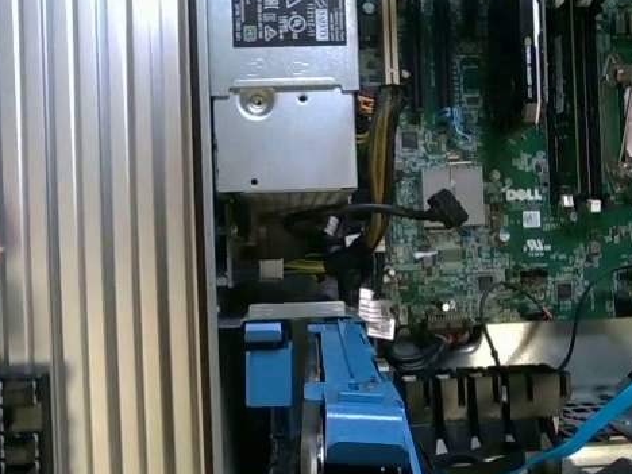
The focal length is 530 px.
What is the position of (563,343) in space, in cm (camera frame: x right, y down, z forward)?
(18.8, 8.1, 40.3)

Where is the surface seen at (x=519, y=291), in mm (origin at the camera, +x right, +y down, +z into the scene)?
(149, 40, 390)

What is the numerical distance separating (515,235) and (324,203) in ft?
0.579

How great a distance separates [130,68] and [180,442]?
0.942 feet

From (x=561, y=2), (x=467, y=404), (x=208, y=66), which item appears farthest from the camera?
(x=561, y=2)

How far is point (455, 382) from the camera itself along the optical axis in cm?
31.1

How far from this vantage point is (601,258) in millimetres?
395

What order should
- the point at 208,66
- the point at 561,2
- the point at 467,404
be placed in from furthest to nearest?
the point at 561,2
the point at 467,404
the point at 208,66

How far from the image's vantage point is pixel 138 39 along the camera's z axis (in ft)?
1.328

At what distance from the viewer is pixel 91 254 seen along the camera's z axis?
39.7 cm

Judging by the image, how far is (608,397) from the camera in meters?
0.398

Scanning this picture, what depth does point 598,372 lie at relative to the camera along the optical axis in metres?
0.402

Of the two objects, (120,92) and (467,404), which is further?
(120,92)

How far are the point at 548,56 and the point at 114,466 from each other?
442 millimetres

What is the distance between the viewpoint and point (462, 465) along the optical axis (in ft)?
0.757

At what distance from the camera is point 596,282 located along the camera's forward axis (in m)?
0.394

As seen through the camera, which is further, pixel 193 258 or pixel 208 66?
pixel 193 258

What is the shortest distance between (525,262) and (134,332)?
296 mm

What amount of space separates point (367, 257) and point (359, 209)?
0.114ft

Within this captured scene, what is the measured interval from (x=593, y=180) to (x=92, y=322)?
38.3 centimetres

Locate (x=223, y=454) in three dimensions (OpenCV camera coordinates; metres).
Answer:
(-0.041, 0.097, 0.232)

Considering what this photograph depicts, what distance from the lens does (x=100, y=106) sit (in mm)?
402

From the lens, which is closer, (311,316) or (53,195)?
(311,316)
